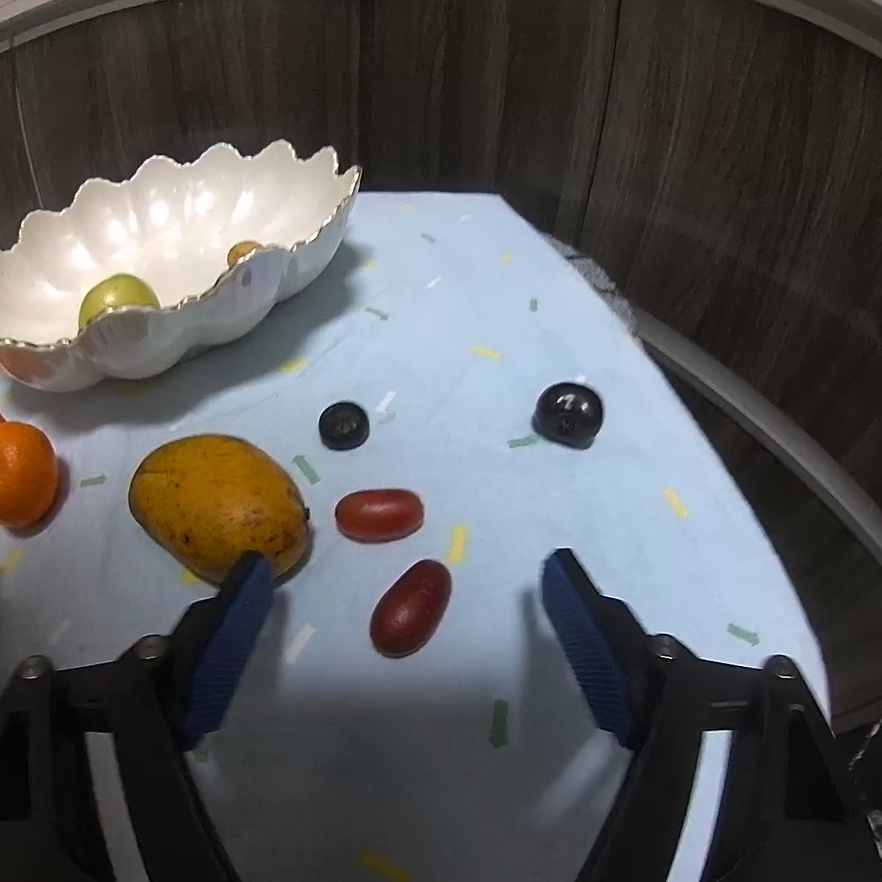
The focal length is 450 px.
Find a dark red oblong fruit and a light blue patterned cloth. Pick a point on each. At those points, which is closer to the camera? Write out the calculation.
Dark red oblong fruit: at (409, 609), depth ≈ 12.5 cm
Light blue patterned cloth: at (348, 761), depth ≈ 10.4 cm
Compare the depths: 10.4 < 12.5
Answer: light blue patterned cloth
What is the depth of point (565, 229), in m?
0.382
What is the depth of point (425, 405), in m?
0.201
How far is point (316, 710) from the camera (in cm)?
11.5
